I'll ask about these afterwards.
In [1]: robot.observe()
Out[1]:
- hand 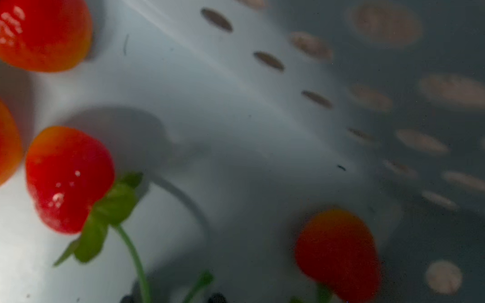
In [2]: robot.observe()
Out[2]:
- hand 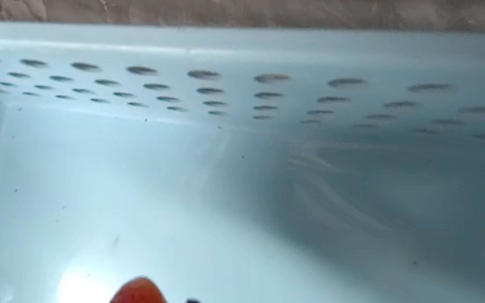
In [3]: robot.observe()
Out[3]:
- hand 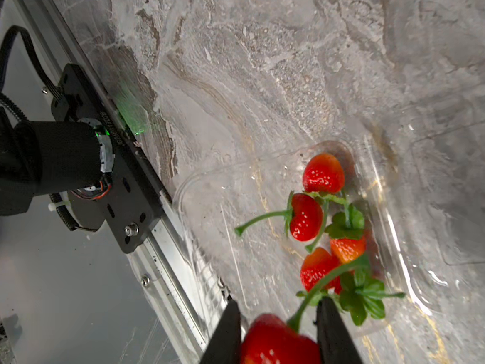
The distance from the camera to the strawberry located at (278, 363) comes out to 7.6 centimeters.
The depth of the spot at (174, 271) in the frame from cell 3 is 28.0 centimeters.
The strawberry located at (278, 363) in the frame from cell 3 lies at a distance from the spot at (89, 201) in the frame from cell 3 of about 31.1 centimeters.
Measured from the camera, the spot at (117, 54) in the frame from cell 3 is 29.5 centimeters away.
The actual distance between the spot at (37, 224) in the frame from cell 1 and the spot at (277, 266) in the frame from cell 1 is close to 7.3 centimeters.
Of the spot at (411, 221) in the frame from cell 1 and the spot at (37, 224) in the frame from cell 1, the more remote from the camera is the spot at (411, 221) in the frame from cell 1.
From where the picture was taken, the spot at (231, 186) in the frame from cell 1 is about 9.3 centimeters away.
